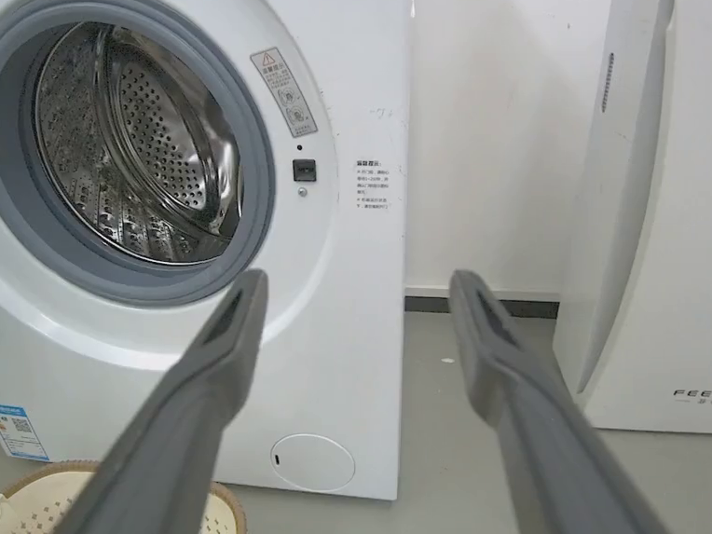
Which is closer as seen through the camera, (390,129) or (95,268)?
(390,129)

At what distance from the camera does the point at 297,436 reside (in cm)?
59.0

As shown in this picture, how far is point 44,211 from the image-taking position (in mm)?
551

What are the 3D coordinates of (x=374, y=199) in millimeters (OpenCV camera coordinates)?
(17, -64, 430)

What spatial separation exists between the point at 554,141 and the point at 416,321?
47.6cm

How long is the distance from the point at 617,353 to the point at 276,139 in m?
0.568

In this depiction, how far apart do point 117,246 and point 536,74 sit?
2.468 feet

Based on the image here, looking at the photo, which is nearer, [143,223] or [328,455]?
[328,455]

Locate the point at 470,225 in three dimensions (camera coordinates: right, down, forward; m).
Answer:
(0.240, -0.090, 0.965)

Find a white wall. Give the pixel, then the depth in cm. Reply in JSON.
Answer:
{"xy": [491, 114], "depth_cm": 86.1}

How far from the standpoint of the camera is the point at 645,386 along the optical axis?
68.8 cm

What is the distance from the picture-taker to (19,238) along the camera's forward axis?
0.527 m

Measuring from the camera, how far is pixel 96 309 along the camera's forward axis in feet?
1.837

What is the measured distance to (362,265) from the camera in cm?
46.4

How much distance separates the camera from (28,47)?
0.438 metres

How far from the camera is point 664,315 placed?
62.0cm

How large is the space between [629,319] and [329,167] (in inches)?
18.81

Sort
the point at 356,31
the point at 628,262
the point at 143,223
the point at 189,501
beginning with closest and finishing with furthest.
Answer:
1. the point at 189,501
2. the point at 356,31
3. the point at 628,262
4. the point at 143,223
